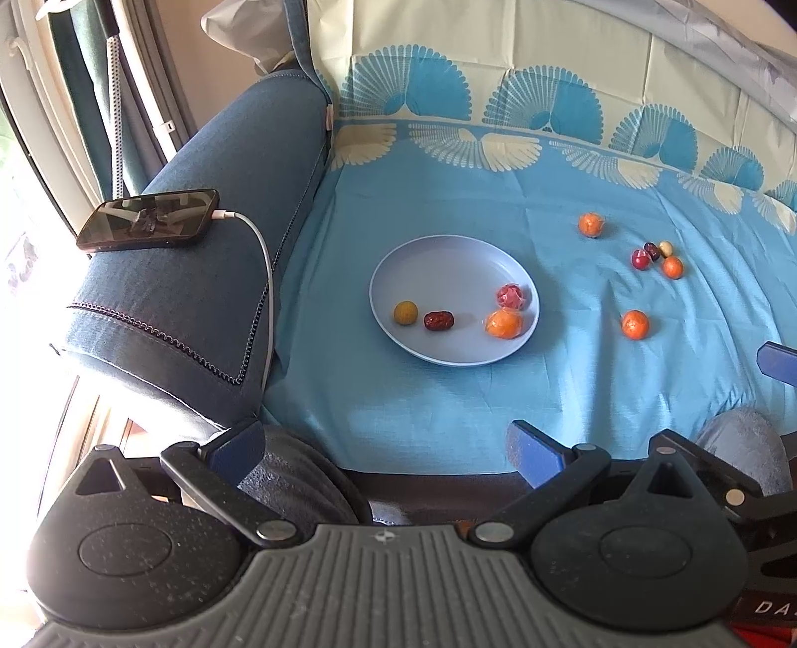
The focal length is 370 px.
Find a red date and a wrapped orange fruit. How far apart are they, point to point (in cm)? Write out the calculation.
Red date: at (439, 320), depth ≈ 39.2 cm
Wrapped orange fruit: at (505, 323), depth ≈ 37.8 cm
Gap in the image plane ≈ 6.9 cm
Depth gap = 39.2 - 37.8 = 1.4 cm
Straight-line distance = √(gap in the image plane² + depth gap²) = √(6.9² + 1.4²) = 7.0 cm
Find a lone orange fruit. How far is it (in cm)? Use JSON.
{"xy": [591, 225], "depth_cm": 47.7}
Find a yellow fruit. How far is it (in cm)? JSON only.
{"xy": [405, 313], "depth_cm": 39.8}
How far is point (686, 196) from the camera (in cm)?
55.8
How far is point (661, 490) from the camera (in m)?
0.074
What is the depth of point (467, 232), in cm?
50.5
